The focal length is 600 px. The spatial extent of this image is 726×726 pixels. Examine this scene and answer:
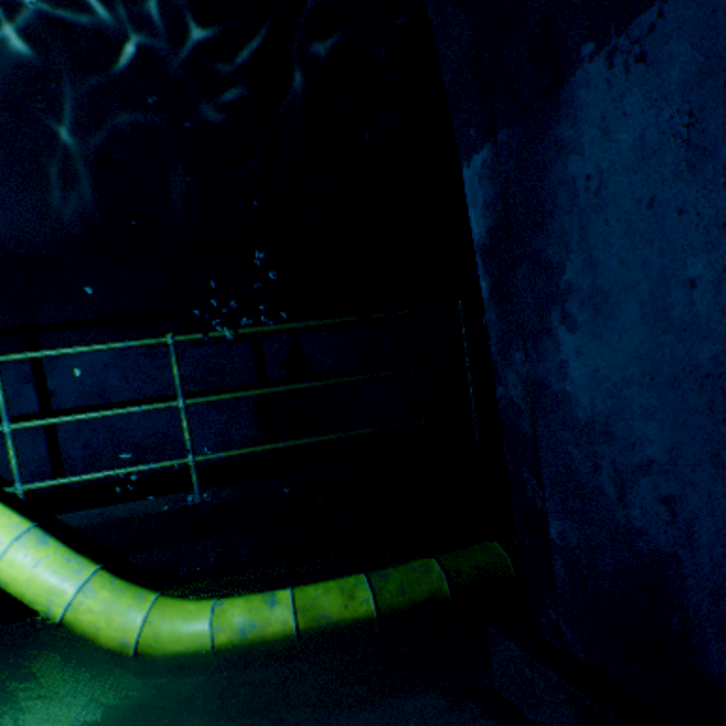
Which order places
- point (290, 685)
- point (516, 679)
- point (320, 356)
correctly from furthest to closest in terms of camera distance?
point (320, 356)
point (290, 685)
point (516, 679)

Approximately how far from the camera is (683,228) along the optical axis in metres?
1.23

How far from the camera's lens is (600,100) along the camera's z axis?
141 centimetres

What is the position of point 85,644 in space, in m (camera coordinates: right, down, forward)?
(-2.11, 2.15, 4.31)

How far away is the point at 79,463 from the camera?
580cm

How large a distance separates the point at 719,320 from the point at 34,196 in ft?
19.4

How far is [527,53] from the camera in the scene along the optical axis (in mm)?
1647

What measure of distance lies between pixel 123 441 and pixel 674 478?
18.3ft

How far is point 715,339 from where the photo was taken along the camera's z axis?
117cm

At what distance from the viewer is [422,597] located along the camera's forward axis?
3.62 metres

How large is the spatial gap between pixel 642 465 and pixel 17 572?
3.50 m

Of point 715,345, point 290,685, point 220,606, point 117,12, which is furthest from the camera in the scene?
point 117,12

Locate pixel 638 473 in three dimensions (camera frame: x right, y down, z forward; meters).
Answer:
(0.65, 0.27, 1.40)

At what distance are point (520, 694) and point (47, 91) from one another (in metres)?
5.63

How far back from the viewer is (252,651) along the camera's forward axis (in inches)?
135

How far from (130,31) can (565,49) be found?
15.2ft

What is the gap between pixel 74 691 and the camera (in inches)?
139

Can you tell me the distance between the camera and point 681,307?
1.24m

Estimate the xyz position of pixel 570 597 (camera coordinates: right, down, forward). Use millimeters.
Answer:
(622, 708, 1715)

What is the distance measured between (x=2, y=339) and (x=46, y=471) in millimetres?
1284

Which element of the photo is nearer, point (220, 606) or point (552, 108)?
point (552, 108)

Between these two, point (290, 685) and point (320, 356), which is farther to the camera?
point (320, 356)

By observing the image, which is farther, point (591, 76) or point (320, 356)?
point (320, 356)
